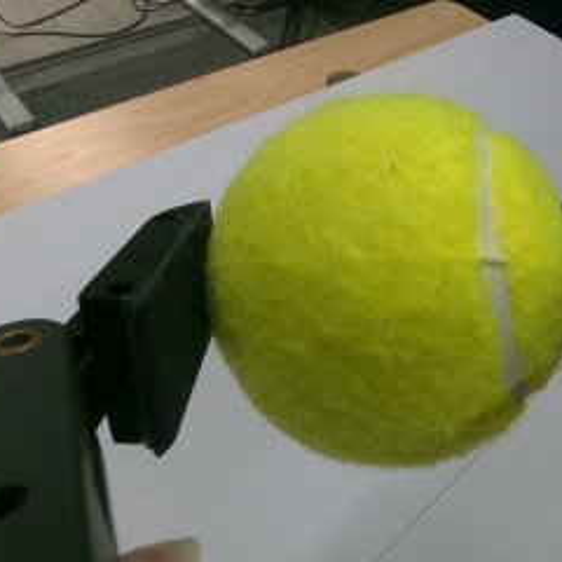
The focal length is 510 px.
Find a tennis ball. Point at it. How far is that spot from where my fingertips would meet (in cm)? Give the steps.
Where the fingertips would meet: pixel (373, 259), depth: about 10.8 cm
Tennis ball: pixel (394, 261), depth: about 6.1 cm
Forward = object depth - fingertip depth = 6.1 - 10.8 = -4.7 cm
Right of the fingertips: about 0.0 cm
Down from the fingertips: about 0.2 cm
Total distance = sqrt(forward^2 + right^2 + down^2) = sqrt((-4.7)^2 + 0.0^2 + 0.2^2) = 4.7 cm
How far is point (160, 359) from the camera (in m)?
0.077
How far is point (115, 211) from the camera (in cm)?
33.9
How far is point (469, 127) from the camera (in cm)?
7.0
